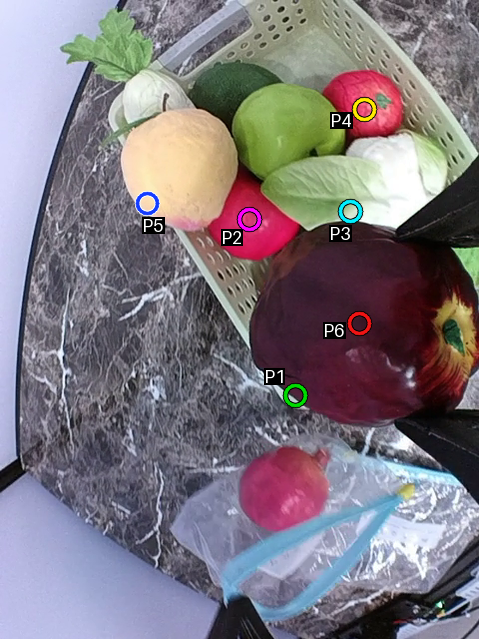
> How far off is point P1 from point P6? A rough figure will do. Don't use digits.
Four centimetres
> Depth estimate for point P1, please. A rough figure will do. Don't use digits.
Eleven centimetres
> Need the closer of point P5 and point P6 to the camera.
Point P6
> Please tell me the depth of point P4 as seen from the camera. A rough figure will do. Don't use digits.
Nineteen centimetres
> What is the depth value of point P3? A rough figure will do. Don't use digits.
Eighteen centimetres
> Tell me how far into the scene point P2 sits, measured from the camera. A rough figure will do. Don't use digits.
Twenty-three centimetres
